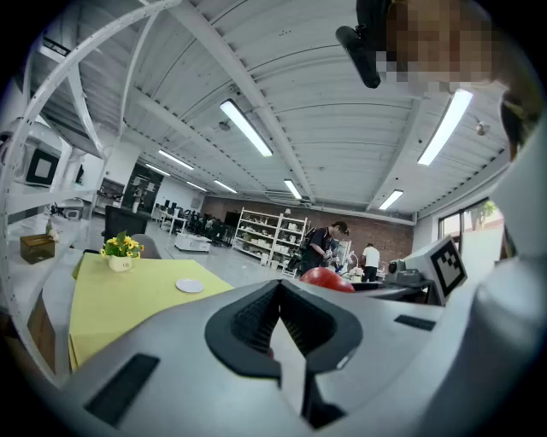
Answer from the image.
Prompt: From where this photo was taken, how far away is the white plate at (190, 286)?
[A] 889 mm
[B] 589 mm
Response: B

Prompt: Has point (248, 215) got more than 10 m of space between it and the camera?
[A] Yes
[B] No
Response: B

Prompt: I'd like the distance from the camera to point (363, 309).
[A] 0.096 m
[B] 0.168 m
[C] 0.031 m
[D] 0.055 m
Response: D

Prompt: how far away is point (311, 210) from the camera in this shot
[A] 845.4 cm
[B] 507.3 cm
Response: B

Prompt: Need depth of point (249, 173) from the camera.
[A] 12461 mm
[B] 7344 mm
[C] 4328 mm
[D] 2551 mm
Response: C

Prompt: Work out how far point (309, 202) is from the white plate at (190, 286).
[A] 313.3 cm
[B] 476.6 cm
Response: B

